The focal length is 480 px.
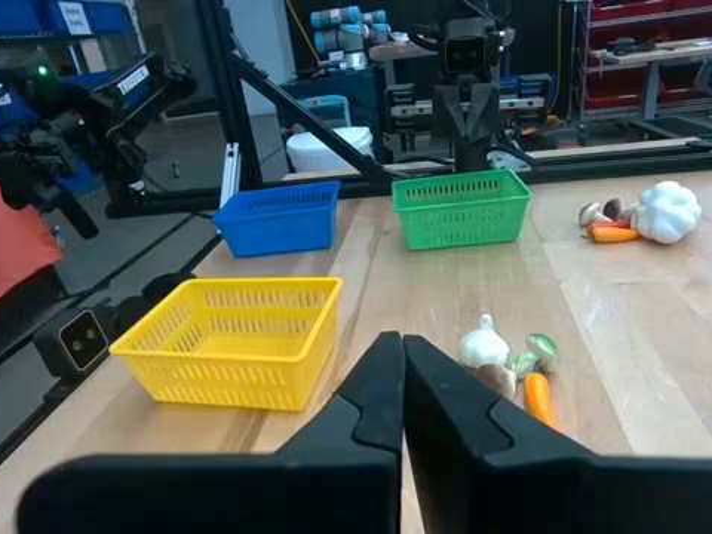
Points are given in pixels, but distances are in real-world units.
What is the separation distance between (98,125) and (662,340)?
0.825 meters

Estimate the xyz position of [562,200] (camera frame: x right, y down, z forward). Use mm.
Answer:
(278, -89, 642)

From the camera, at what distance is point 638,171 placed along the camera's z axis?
0.689 meters

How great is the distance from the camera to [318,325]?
34.4 centimetres

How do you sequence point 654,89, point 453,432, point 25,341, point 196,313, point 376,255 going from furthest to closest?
point 654,89 > point 25,341 > point 376,255 > point 196,313 > point 453,432

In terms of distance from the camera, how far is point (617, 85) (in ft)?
12.938

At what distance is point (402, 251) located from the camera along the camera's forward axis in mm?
566

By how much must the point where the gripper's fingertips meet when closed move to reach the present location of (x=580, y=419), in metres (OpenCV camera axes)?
(0.133, 0.079, 0.196)

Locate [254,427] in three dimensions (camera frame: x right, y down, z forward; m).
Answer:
(-0.072, 0.114, 0.339)

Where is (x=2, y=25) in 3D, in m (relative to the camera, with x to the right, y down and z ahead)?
(-2.323, -1.581, 3.140)

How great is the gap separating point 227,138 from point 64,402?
0.482 meters

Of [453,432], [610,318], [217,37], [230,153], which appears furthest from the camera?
[230,153]

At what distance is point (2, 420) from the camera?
5.642ft

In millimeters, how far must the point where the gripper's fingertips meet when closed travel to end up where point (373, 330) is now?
321

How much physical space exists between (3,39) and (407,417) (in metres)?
4.166

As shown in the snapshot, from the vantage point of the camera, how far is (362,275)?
52.5cm

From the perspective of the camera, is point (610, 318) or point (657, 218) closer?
point (610, 318)

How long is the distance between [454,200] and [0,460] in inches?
20.53

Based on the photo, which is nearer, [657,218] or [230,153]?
[657,218]

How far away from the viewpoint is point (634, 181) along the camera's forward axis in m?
0.668

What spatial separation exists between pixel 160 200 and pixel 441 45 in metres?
0.561

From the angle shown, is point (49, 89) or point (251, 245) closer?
point (251, 245)

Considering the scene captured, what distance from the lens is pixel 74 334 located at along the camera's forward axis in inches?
16.19

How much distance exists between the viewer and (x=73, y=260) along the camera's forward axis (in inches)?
112.56

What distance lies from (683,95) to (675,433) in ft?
13.517

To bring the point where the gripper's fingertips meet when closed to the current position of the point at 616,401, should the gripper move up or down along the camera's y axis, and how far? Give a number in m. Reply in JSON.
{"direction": "down", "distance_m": 0.070}

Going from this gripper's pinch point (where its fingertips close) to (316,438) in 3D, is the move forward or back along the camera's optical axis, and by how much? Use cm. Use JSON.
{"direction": "back", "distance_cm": 4.8}
